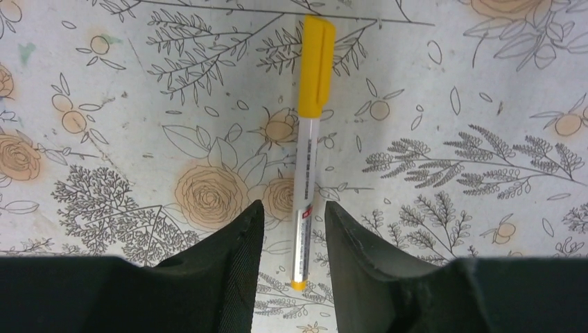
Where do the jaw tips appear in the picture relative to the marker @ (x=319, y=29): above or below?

below

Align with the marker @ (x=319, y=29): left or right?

right

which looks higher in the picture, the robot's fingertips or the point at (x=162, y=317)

the robot's fingertips

